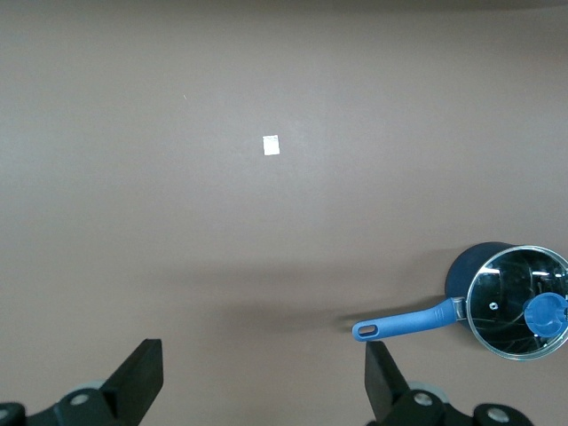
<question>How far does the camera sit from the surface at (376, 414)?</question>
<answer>5.3 inches</answer>
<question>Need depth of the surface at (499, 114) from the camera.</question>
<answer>22.3 inches</answer>
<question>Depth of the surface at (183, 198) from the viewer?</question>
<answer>22.4 inches</answer>
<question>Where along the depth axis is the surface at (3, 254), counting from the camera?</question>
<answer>22.5 inches</answer>
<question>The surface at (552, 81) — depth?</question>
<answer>22.2 inches</answer>
